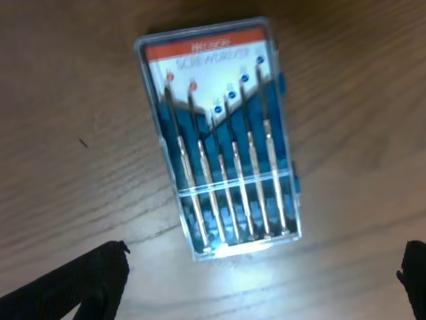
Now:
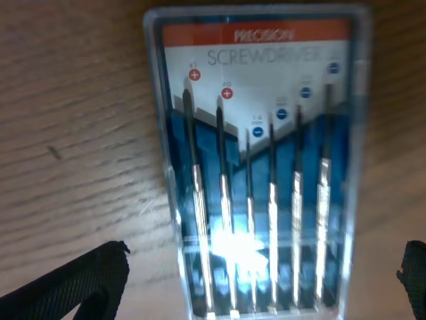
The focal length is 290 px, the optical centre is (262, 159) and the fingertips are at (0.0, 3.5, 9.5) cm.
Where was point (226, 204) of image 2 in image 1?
[204, 161]
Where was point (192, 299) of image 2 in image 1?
[193, 240]
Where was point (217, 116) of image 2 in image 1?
[188, 102]
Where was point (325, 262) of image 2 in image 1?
[282, 197]
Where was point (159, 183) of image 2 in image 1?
[157, 157]
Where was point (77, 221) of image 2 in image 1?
[104, 192]
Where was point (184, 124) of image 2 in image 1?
[168, 110]
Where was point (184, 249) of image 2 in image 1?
[180, 199]
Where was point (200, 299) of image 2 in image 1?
[198, 239]
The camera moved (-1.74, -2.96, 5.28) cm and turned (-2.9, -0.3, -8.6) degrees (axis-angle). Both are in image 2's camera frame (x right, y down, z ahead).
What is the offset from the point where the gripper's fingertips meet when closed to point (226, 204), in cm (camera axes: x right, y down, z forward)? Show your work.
In image 1: (204, 161)
Lens distortion: small
Corrected for the turn = (204, 161) rotated by (2.9, 0.3, 8.6) degrees = (207, 138)
Disparity in y = 138 - 204 = -66 px
Pixels from centre = 138 - 159 = -21 px
Depth = (focal length × move down - pixels from centre × move ahead) / disparity = (290 × (-2.96) - (-21) × 5.28) / (-66) = (-858.4 - (-110.88)) / (-66) = -747.52 / (-66) = 11.3 cm
Right of the camera = (x - centre x) × depth / focal length = (226 - 262) × 11.3 / 290 = -1.4 cm
Down from the camera = (y - centre y) × depth / focal length = (204 - 159) × 11.3 / 290 = 1.8 cm
From the fingertips = (right, down, depth) - fingertips = (-1.4, 1.8, 11.3) - (0.0, 3.5, 9.5) = (-1.4, -1.7, 1.8) cm
Is that point where the fingertips would close? no
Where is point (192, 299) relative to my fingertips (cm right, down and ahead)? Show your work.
In image 1: (193, 240)
Lens distortion: small
Corrected for the turn = (193, 240) rotated by (2.9, 0.3, 8.6) degrees = (185, 213)
Disparity in y = 213 - 299 = -86 px
Pixels from centre = 213 - 159 = 54 px
Depth = (focal length × move down - pixels from centre × move ahead) / disparity = (290 × (-2.96) - 54 × 5.28) / (-86) = (-858.4 - 285.12) / (-86) = -1143.52 / (-86) = 13.3 cm
Right of the camera = (x - centre x) × depth / focal length = (192 - 262) × 13.3 / 290 = -3.2 cm
Down from the camera = (y - centre y) × depth / focal length = (299 - 159) × 13.3 / 290 = 6.4 cm
From the fingertips = (right, down, depth) - fingertips = (-3.2, 6.4, 13.3) - (0.0, 3.5, 9.5) = (-3.2, 2.9, 3.8) cm
Is that point where the fingertips would close? no
